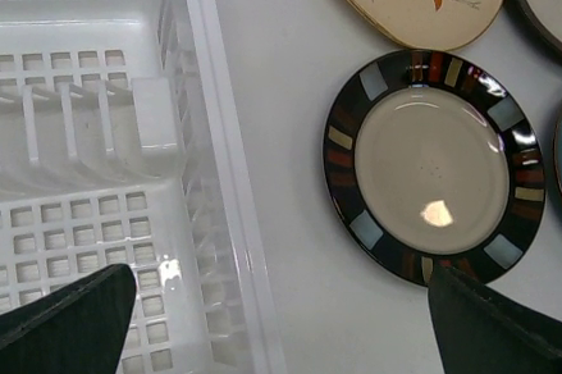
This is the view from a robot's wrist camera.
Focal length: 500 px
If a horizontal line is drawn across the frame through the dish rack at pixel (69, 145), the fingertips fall below it.
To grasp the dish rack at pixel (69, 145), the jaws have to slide left.
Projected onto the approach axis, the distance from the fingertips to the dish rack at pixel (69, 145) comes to 193 mm.
